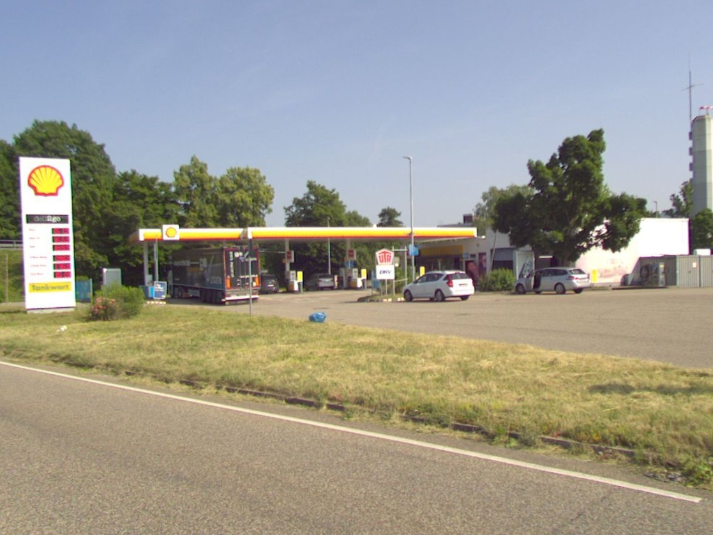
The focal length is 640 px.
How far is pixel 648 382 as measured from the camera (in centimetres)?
734

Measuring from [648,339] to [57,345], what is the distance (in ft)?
40.9

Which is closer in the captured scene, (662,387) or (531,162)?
(662,387)

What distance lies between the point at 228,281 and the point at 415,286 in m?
15.7

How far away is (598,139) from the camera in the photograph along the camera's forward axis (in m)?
39.3

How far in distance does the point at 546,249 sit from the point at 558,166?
4899 millimetres

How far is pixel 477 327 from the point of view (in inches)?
684

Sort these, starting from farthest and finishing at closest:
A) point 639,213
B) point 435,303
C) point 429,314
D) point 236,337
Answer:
point 639,213 > point 435,303 > point 429,314 > point 236,337

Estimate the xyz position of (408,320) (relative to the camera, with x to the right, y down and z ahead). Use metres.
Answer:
(1.70, 1.68, 20.75)

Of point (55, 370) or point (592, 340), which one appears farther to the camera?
point (592, 340)

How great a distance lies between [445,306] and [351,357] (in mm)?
17703

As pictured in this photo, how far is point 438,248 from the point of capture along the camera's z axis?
222ft

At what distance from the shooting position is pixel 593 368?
8.44 metres

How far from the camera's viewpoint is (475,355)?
9.80m

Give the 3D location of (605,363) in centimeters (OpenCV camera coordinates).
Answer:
(346, 129, 879)

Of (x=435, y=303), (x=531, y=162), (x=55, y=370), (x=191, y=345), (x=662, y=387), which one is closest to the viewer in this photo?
(x=662, y=387)

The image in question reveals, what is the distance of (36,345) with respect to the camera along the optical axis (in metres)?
14.1

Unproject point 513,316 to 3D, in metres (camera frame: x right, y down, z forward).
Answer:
(5.05, 1.53, 20.41)

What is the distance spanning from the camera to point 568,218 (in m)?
39.5

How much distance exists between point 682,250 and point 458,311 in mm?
31378

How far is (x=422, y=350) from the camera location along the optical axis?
1032 cm

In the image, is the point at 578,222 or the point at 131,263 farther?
the point at 131,263

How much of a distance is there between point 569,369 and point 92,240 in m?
71.6
